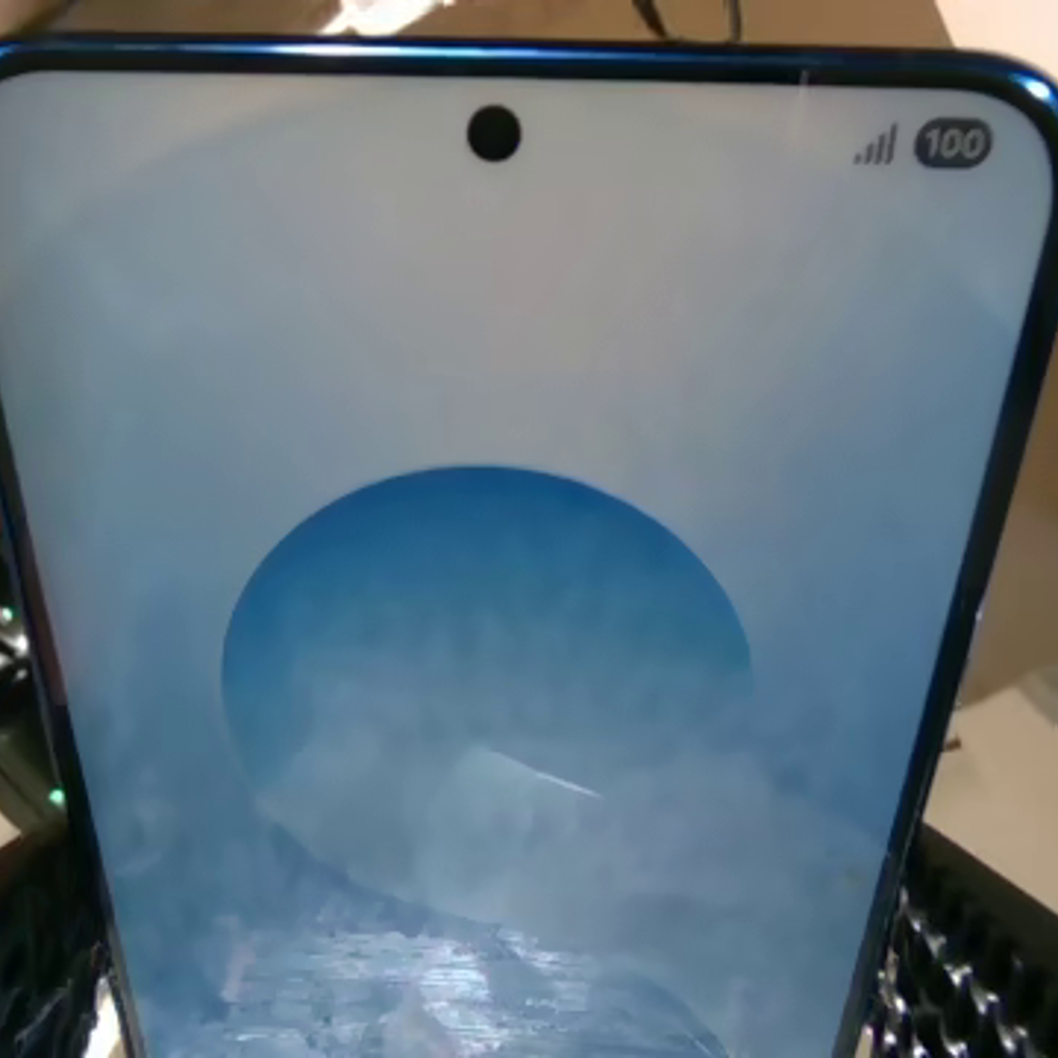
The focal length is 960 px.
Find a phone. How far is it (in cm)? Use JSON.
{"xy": [506, 351], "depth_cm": 6.8}
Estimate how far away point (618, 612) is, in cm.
7.6
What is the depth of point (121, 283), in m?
0.07
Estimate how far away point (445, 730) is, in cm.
8.0
